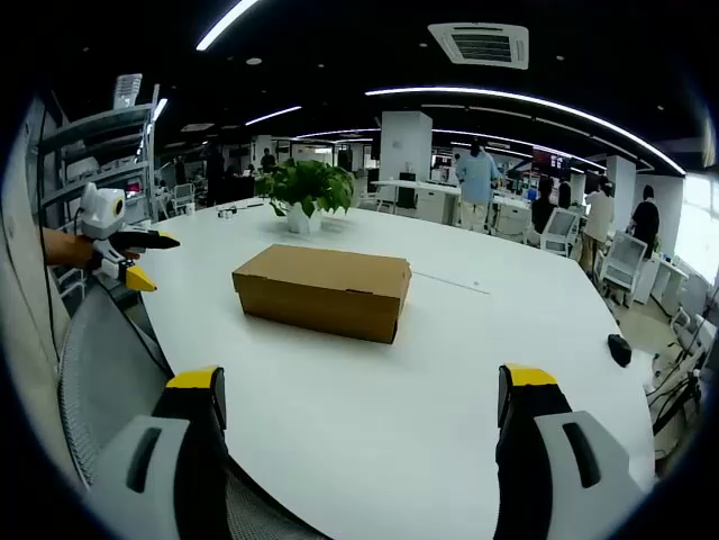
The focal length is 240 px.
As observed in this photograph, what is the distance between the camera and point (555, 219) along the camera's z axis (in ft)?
5.846

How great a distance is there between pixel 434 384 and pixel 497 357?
5.16 inches

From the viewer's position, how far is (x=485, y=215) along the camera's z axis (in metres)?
2.526

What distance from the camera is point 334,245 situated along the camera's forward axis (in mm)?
780

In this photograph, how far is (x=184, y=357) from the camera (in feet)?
0.951

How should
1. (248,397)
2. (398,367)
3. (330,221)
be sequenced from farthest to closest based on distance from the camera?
(330,221), (398,367), (248,397)

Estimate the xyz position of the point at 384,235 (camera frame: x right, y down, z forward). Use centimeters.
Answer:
(9.2, -11.4, 89.9)

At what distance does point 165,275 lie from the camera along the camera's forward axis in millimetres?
539

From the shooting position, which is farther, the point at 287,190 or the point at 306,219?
the point at 306,219

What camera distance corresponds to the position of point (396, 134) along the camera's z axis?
5305 mm

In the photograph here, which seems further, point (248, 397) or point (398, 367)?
point (398, 367)

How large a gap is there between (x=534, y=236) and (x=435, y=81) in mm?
3048

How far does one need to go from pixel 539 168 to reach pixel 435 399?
3249mm

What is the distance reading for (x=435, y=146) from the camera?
580.7cm

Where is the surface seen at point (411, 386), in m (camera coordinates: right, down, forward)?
(0.070, 0.166, 0.289)

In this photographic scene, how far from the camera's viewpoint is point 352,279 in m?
0.376

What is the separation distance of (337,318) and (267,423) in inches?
7.72

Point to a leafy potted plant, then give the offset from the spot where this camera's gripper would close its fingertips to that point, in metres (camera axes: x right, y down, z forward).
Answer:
(306, 189), offset (-0.203, -0.322, 0.660)
